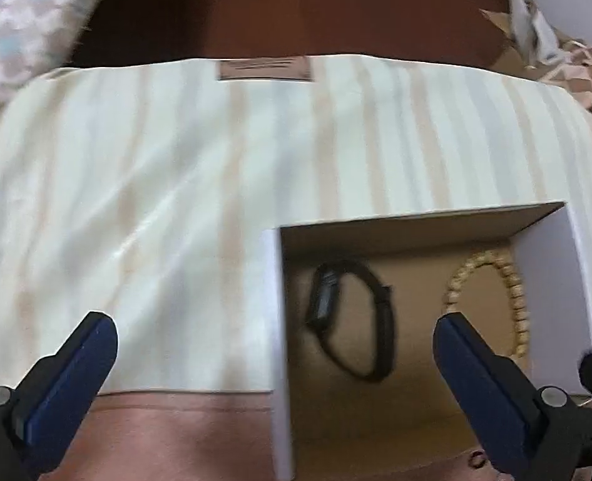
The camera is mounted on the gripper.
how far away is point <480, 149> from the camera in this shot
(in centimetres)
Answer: 27.0 centimetres
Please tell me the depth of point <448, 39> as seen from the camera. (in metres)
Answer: 0.889 metres
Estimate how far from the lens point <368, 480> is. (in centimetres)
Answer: 20.8 centimetres
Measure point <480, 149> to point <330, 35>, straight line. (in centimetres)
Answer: 74.8 centimetres
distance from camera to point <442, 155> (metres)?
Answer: 0.268 metres
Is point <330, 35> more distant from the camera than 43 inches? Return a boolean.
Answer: false
